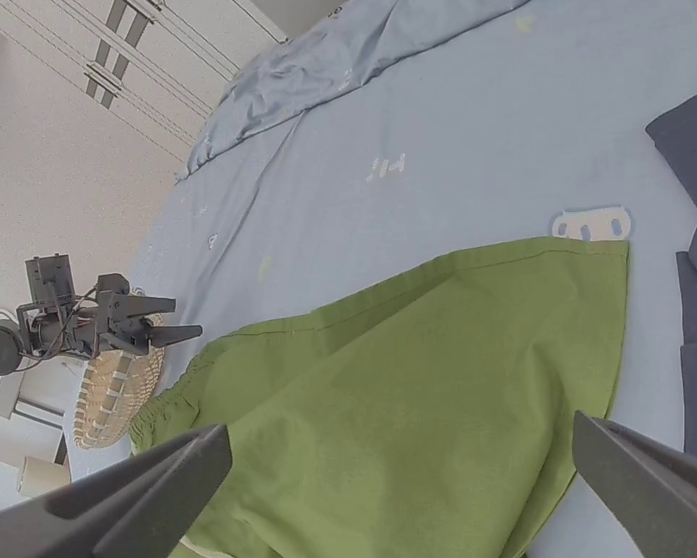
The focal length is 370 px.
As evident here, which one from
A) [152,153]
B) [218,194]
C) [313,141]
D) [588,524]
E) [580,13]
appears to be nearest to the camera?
[588,524]

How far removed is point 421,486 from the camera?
15.4 centimetres

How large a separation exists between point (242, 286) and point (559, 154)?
1.316ft

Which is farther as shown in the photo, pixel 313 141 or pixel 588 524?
pixel 313 141

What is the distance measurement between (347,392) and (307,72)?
0.631 metres

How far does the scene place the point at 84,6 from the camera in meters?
1.219

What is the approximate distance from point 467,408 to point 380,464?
49mm

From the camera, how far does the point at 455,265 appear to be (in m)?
0.253

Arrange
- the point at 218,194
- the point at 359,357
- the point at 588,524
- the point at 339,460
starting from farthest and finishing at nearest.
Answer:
the point at 218,194 > the point at 359,357 > the point at 339,460 > the point at 588,524

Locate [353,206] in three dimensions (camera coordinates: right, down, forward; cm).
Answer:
(0.4, -7.7, 39.0)

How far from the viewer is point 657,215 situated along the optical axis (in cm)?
16.7

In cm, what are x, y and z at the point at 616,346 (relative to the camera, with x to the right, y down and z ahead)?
(12.9, 3.6, 15.4)

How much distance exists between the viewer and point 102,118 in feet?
6.664

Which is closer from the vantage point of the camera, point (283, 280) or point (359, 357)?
point (359, 357)

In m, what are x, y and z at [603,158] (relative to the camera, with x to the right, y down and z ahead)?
(0.170, -0.079, 0.206)

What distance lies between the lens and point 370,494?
0.167 metres

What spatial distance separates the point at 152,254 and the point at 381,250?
3.000 feet

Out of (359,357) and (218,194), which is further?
(218,194)

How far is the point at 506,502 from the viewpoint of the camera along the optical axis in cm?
13.1

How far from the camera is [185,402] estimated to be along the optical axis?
1.327 ft

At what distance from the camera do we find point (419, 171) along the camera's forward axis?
339 mm

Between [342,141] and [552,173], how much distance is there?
32.0 centimetres

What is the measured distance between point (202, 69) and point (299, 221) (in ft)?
4.613
